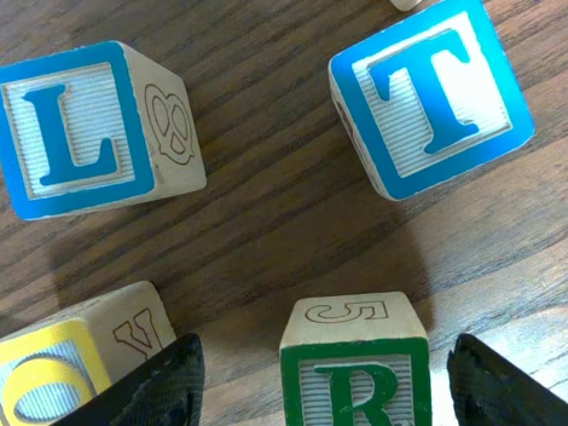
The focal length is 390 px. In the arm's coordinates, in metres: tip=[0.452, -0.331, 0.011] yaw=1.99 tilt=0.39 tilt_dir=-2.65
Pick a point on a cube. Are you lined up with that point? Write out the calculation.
Cube: at (353, 345)
Where the gripper would land: (319, 357)
Gap right in the image ≈ 0.008 m
Gap up in the image ≈ 0.011 m
Image right, in the arm's axes = (cos(yaw), sin(yaw)) = (cos(1.99), sin(1.99)) = (-0.407, 0.913)
Image up, in the arm's axes = (-sin(yaw), cos(yaw)) = (-0.913, -0.407)
Move = gap right * image right + gap up * image up = 0.008 * (-0.407, 0.913) + 0.011 * (-0.913, -0.407) = (-0.013, 0.003) m
New position = tip + move = (0.452, -0.331) + (-0.013, 0.003) = (0.439, -0.328) m
Length of the move = sqrt((-0.013)^2 + 0.003^2) = 0.013 m
Lined up (within 0.02 m)? 0.013 < 0.02, so yes
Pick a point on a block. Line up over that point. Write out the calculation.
Block: at (87, 108)
Where the gripper would land: (319, 357)
Gap right in the image ≈ -0.044 m
Gap up in the image ≈ 0.056 m
Image right, in the arm's axes = (cos(yaw), sin(yaw)) = (cos(1.99), sin(1.99)) = (-0.407, 0.913)
Image up, in the arm's axes = (-sin(yaw), cos(yaw)) = (-0.913, -0.407)
Move = gap right * image right + gap up * image up = -0.044 * (-0.407, 0.913) + 0.056 * (-0.913, -0.407) = (-0.033, -0.063) m
New position = tip + move = (0.452, -0.331) + (-0.033, -0.063) = (0.419, -0.394) m
Length of the move = sqrt((-0.033)^2 + (-0.063)^2) = 0.071 m
Lined up before moving (within 0.02 m)? 0.071 >= 0.02, so no
